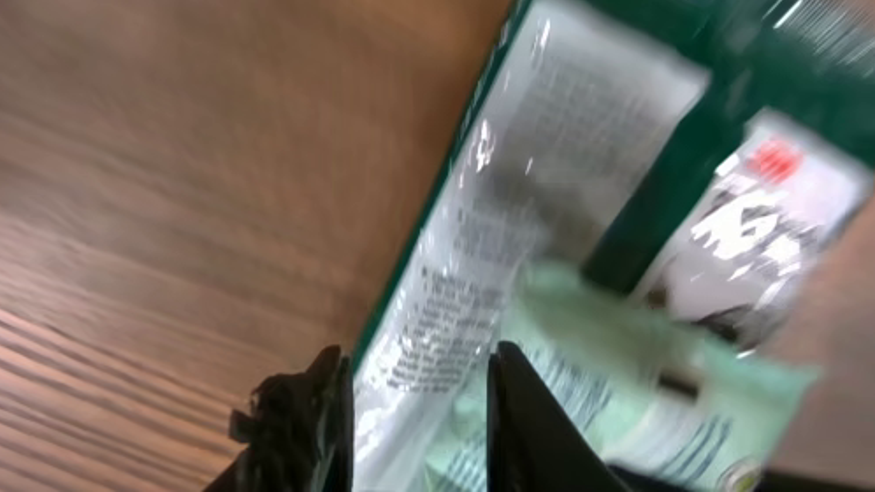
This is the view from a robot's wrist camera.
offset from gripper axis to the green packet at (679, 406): Right by 7 cm / down by 5 cm.
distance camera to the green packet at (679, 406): 16 cm.
